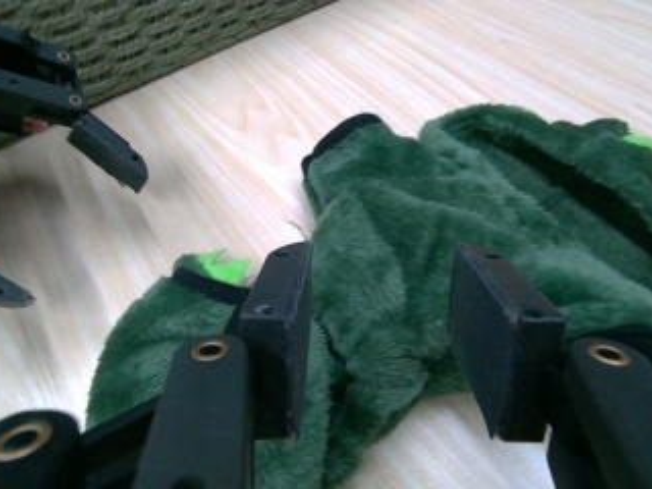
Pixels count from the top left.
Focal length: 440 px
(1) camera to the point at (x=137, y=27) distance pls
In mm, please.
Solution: The camera is 295 millimeters from the point at (x=137, y=27).
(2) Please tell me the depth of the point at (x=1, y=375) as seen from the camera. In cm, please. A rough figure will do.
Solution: Close to 21 centimeters.
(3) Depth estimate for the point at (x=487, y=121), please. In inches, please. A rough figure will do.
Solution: Estimated at 9 inches.
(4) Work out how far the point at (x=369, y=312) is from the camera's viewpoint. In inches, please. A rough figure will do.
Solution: The camera is 6 inches from the point at (x=369, y=312).
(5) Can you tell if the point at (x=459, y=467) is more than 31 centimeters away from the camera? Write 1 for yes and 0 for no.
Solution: 0
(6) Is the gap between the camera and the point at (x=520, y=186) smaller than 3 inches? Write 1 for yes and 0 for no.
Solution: 0
